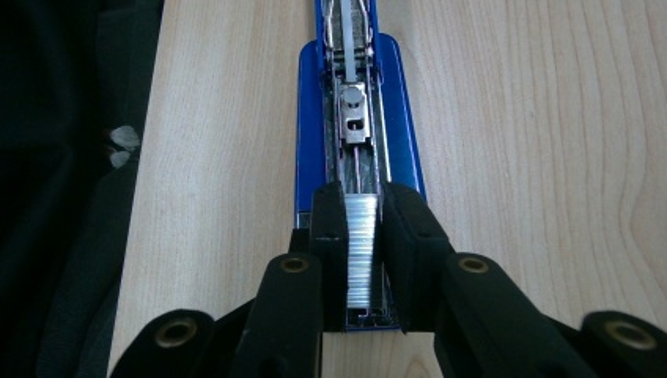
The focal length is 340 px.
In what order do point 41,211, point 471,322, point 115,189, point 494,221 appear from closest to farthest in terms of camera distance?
point 471,322, point 494,221, point 41,211, point 115,189

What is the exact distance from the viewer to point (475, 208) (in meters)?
0.15

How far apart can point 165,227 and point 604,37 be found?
22.9 centimetres

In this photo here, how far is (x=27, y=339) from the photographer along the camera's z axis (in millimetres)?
211

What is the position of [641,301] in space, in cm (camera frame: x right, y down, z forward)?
(12.4, 4.6, 13.7)

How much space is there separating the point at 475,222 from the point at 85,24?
0.33 m

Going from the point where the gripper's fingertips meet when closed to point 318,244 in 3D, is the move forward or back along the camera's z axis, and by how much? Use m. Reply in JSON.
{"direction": "back", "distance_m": 0.037}

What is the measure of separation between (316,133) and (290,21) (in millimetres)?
71

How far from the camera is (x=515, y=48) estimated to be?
0.17 meters

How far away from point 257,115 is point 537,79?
0.14 m

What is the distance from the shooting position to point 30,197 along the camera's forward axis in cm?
20.3

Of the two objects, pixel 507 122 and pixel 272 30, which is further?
pixel 272 30

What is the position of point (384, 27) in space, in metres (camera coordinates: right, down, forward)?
(0.027, -0.082, 0.174)

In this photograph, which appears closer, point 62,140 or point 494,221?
point 494,221

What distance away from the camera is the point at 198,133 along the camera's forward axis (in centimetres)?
17.0

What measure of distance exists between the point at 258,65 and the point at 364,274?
0.13 metres

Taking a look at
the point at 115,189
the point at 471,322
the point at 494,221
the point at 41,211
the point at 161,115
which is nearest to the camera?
the point at 471,322

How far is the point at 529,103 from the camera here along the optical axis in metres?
0.16

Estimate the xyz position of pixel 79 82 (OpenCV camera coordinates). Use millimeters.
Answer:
(-173, -72, 232)

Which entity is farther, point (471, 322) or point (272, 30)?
point (272, 30)

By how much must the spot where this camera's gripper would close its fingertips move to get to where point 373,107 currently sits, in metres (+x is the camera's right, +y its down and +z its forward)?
(0.008, -0.039, 0.025)

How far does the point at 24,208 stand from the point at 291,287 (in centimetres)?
22.4

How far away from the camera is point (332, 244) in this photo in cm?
7.5

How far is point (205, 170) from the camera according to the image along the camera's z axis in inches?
6.52

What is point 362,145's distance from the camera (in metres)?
0.13

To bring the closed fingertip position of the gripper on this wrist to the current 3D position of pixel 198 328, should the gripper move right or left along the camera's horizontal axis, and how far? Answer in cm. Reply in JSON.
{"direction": "left", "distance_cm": 3.1}

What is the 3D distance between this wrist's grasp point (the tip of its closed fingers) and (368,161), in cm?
2.5
